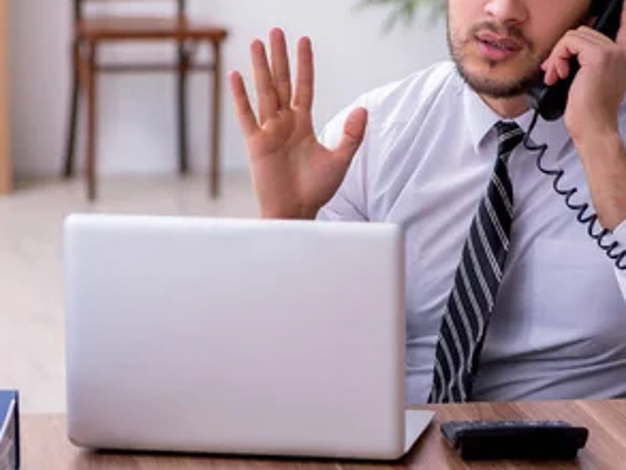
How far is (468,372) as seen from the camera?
2457 millimetres

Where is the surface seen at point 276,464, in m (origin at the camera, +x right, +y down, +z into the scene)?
(-0.03, 0.21, 1.96)

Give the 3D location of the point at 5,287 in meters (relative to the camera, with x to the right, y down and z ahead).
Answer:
(-0.77, 0.13, 5.37)

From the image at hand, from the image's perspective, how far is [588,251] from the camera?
2.46 meters

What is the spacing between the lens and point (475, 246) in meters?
2.48

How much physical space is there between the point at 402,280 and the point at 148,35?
4351 mm

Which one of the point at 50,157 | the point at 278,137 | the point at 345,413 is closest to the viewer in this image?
the point at 345,413

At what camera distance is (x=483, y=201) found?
249cm

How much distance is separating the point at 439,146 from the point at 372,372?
0.76 meters

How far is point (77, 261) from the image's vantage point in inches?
75.7

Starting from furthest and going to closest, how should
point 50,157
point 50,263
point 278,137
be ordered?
point 50,157 > point 50,263 > point 278,137

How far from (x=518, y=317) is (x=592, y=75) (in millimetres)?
333

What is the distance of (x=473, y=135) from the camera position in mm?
2614

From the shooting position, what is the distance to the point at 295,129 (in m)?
2.33

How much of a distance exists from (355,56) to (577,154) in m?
4.50

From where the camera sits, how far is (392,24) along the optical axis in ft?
22.2

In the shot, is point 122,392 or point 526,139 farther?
point 526,139

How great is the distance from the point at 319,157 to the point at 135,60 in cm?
458

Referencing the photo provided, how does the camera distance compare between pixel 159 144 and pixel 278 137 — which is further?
pixel 159 144

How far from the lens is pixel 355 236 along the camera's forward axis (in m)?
1.87

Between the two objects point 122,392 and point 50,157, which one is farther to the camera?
point 50,157

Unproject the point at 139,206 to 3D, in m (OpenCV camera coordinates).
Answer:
(-0.51, -0.09, 6.36)

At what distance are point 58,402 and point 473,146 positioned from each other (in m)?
1.87
